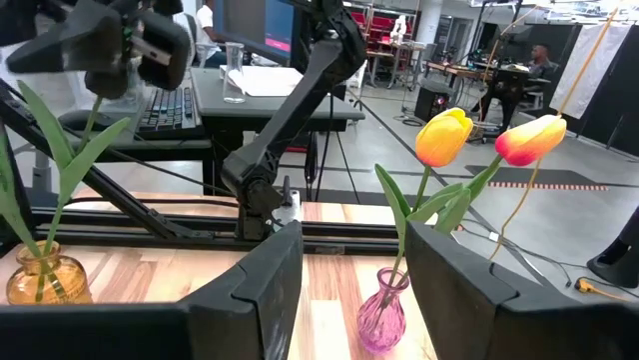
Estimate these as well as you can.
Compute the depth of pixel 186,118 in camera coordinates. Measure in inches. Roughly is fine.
About 33 inches
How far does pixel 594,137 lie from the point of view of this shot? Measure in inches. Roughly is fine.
About 192 inches
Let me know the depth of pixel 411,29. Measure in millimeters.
About 5291 millimeters
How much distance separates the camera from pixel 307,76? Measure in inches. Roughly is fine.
About 19 inches
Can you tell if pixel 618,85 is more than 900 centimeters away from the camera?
No
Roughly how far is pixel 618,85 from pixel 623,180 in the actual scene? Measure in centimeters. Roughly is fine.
About 173 centimeters
